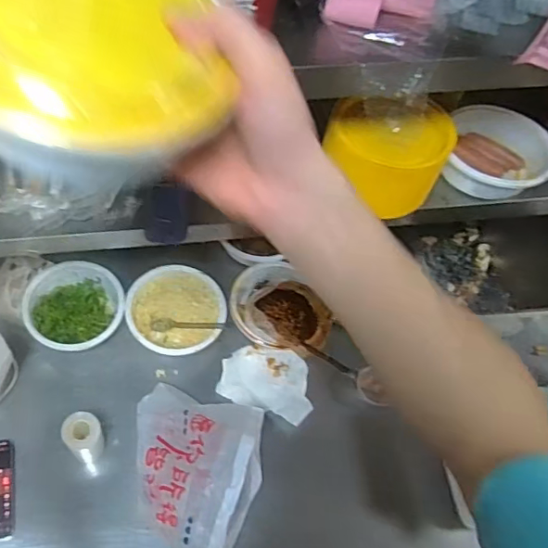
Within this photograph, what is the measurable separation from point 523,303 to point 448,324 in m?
0.824

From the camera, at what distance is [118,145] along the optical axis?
0.296m

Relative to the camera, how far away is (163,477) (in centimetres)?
68.1

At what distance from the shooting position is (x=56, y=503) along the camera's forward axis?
0.824 metres

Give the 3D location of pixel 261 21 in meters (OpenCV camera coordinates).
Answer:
(-0.018, -0.247, 0.541)

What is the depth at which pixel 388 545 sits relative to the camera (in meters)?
0.802

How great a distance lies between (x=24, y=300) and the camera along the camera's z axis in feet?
2.733

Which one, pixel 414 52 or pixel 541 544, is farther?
pixel 414 52

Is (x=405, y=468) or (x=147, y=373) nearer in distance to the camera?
(x=147, y=373)

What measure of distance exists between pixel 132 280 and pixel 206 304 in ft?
0.479

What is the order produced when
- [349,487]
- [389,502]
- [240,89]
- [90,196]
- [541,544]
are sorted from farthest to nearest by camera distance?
[389,502]
[349,487]
[90,196]
[541,544]
[240,89]

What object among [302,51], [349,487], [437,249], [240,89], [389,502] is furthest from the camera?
[437,249]

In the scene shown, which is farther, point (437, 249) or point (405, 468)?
point (437, 249)

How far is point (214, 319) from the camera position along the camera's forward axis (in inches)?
35.03

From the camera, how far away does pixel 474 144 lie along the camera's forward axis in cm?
93.1

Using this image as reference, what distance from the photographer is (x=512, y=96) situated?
3.577 feet

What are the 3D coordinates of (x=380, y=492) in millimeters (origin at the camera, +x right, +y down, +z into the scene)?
(190, 412, 1000)

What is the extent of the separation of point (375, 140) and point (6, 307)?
622 millimetres

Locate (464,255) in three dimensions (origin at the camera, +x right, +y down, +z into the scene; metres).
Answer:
(0.364, -0.030, 1.134)

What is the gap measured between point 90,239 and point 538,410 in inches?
22.91

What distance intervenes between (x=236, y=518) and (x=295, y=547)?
4.66 inches

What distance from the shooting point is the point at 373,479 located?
1.014 metres

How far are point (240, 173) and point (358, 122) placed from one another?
1.575 ft
